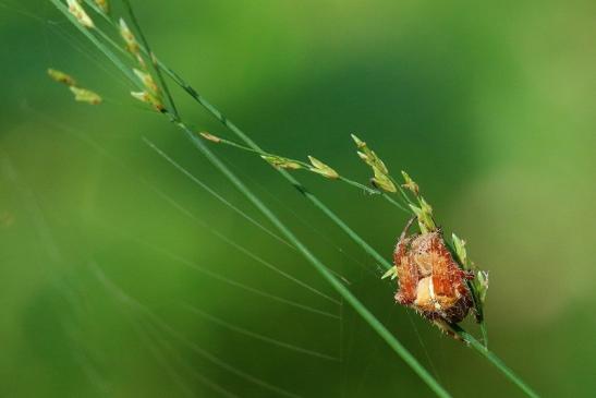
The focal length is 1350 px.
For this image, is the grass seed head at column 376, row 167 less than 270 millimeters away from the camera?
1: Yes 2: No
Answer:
1
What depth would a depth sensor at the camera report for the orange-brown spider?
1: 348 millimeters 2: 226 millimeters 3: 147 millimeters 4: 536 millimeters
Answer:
3
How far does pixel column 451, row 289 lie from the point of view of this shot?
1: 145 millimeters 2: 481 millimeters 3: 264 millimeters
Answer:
1
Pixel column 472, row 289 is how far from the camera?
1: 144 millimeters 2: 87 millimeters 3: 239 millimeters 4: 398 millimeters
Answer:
1
